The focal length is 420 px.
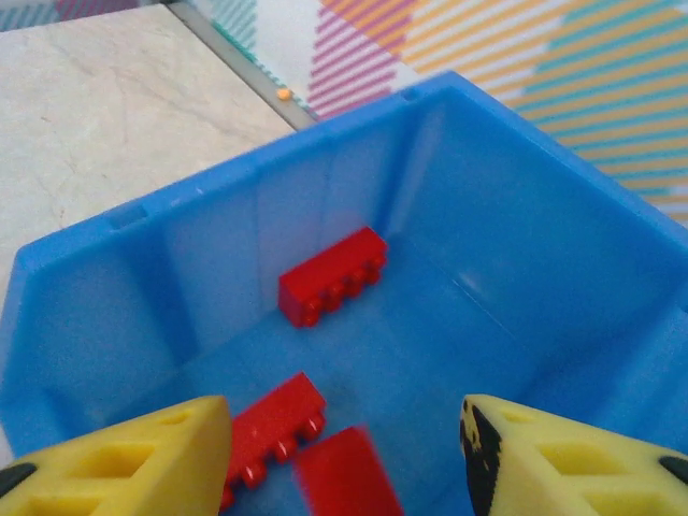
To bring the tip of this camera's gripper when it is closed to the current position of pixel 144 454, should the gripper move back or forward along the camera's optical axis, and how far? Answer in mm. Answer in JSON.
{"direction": "back", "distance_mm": 23}

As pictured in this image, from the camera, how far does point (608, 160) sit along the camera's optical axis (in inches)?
8.28

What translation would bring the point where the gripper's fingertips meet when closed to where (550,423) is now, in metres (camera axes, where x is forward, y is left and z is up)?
(-0.018, -0.036, 0.006)

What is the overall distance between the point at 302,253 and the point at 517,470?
0.164m

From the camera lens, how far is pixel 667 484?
0.057m

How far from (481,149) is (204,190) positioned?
0.440 ft

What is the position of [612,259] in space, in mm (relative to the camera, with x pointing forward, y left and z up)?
(178, -116, 0)

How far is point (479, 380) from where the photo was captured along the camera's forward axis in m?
0.232

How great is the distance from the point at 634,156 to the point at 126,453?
0.235 m

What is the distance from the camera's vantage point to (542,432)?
7.2 centimetres

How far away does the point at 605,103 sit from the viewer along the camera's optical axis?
0.200 metres

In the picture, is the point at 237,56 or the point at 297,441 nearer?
the point at 297,441

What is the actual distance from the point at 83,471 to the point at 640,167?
24.2 cm

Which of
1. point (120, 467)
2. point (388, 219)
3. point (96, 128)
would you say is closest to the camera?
point (120, 467)

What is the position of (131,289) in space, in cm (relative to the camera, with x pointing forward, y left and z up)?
(15.0, 7.4, -1.1)

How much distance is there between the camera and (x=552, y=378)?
0.200 meters

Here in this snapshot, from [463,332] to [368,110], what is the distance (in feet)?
0.458

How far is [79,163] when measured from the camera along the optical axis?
29.2 centimetres

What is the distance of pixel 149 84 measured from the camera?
0.355m

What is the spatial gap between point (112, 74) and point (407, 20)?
0.830ft

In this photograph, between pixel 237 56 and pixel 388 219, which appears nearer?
pixel 388 219

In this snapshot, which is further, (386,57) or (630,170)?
(386,57)

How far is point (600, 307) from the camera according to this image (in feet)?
0.627

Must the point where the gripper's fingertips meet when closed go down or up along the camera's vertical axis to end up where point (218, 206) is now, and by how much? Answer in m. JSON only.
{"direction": "up", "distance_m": 0.054}

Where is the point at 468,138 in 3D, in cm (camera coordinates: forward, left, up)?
(20.9, -6.4, 6.0)

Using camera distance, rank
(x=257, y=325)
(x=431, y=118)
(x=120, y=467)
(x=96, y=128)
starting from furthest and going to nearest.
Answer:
(x=96, y=128), (x=257, y=325), (x=431, y=118), (x=120, y=467)

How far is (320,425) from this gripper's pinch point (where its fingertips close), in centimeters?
9.9
